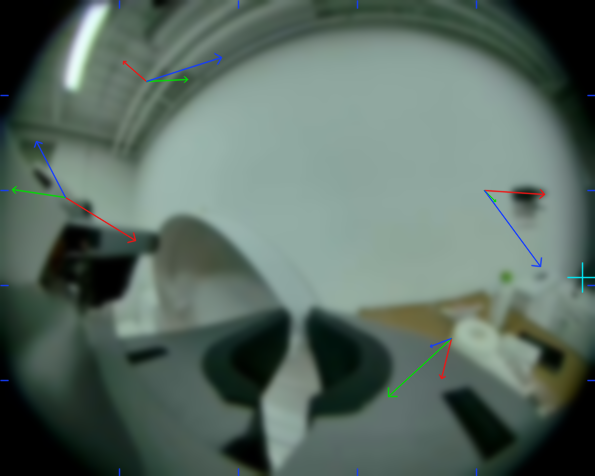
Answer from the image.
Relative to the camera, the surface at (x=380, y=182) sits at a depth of 437 millimetres.
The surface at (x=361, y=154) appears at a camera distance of 450 millimetres.
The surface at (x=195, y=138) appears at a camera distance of 752 millimetres.
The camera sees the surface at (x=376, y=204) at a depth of 448 millimetres.
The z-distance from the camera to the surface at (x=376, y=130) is 421 millimetres.
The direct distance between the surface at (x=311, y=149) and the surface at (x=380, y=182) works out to 297 millimetres.
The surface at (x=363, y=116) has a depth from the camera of 430 millimetres.
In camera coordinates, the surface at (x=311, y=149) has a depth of 506 millimetres.
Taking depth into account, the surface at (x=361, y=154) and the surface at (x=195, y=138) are 1118 millimetres apart.
